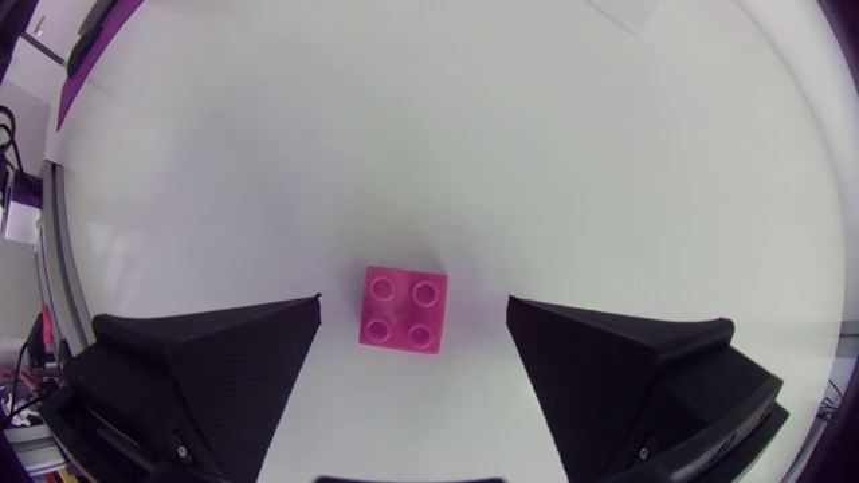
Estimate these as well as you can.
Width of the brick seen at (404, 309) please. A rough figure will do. around 3 centimeters
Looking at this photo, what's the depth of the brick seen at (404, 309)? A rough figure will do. around 11 centimeters
